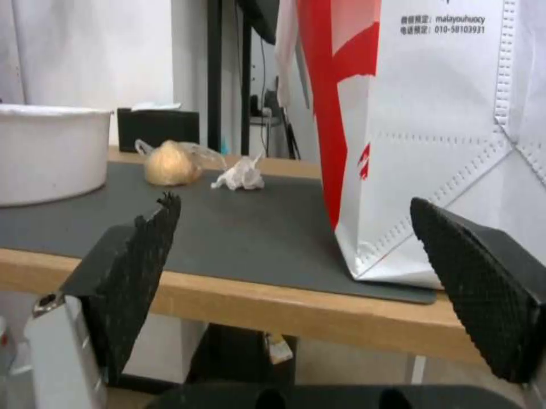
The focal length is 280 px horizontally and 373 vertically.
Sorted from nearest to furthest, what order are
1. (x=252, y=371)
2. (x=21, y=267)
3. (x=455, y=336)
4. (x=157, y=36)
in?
(x=455, y=336) → (x=21, y=267) → (x=157, y=36) → (x=252, y=371)

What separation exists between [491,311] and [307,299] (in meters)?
0.142

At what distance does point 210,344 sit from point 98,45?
3.303 feet

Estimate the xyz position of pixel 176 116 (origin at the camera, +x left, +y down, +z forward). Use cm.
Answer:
(27.1, -18.1, 77.7)

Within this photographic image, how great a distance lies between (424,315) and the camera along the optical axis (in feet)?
0.670

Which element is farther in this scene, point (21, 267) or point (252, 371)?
point (252, 371)

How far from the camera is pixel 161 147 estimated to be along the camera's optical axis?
499 mm

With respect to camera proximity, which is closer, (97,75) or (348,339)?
(348,339)

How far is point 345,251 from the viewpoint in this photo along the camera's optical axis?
253 mm

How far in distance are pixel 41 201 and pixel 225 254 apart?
0.282 metres

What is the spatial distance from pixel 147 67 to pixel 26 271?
77.3 centimetres

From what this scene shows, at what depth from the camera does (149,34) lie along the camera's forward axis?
0.881m

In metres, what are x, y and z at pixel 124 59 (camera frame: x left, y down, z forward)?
(0.484, -0.349, 0.903)

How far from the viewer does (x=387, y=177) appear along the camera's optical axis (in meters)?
0.226

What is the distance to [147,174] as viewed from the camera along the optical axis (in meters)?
0.481

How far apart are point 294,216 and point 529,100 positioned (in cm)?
24.9

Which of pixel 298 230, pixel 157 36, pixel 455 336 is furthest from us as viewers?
pixel 157 36

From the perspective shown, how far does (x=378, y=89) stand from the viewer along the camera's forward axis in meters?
0.222

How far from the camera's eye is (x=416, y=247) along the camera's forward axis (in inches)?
8.87

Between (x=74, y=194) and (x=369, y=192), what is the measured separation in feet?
1.336

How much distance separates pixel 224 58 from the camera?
1289mm

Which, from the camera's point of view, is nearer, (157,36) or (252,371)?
(157,36)

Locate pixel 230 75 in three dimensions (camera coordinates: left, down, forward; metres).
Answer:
(0.219, -0.478, 1.395)
